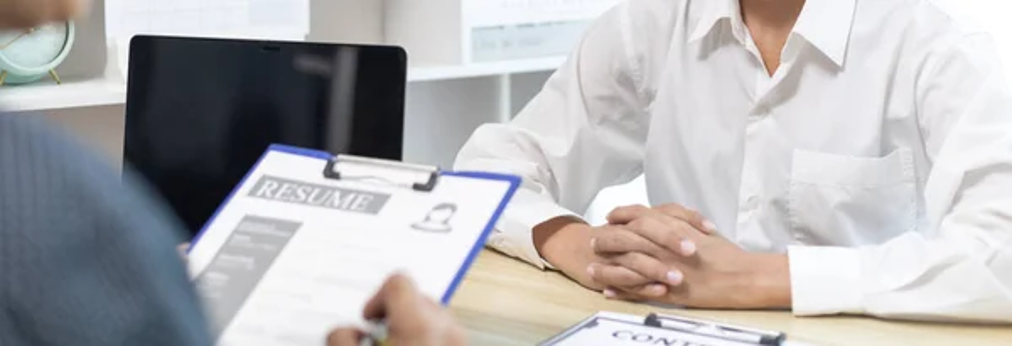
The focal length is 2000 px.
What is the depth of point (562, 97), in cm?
229.6
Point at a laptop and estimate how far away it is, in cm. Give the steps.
Location: (252, 110)
Edge pixels: (127, 130), (403, 86)
Span in the image = √((403 - 127)² + (130 - 86)²) = 279 px
Real span ≈ 28.4 cm
Depth = focal length · real span / span in the image = 2000 · 28.4 / 279 = 203.6 cm
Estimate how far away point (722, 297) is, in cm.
189.9
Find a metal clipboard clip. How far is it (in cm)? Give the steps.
Location: (383, 173)
Edge pixels: (326, 166), (437, 179)
Span in the image = √((437 - 326)² + (179 - 166)²) = 112 px
Real span ≈ 9.1 cm
Depth = focal length · real span / span in the image = 2000 · 9.1 / 112 = 162.5 cm
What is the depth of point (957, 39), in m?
2.025
